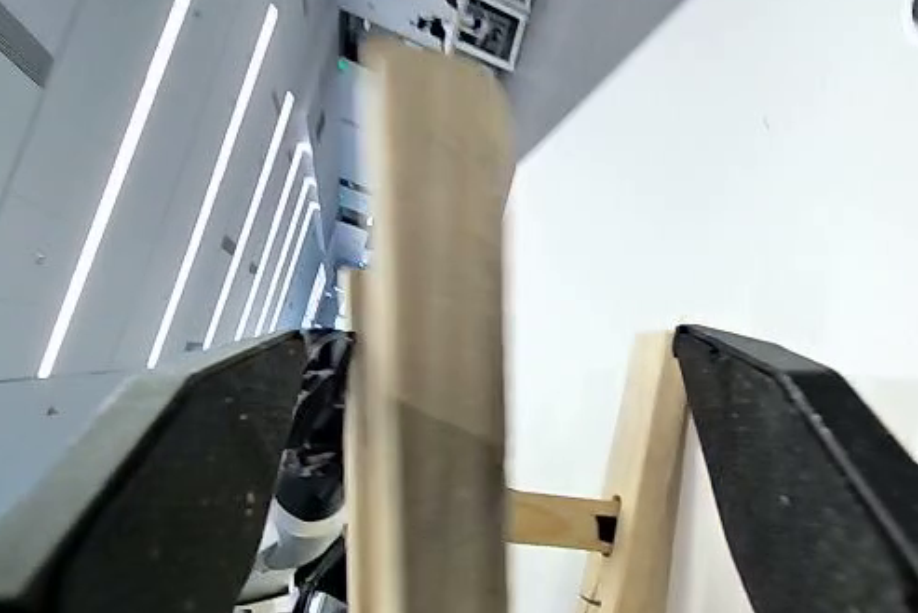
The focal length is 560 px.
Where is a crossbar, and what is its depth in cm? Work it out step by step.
Position in the image: (561, 520)
Edge pixels: (561, 547), (565, 497)
Span in the image = √((565 - 561)² + (547 - 497)²) = 50 px
True span ≈ 2.6 cm
Distance from the camera = focal length · true span / span in the image = 560 · 2.6 / 50 = 29.1 cm
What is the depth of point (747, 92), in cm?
35.6
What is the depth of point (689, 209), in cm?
38.1
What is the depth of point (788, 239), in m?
0.282
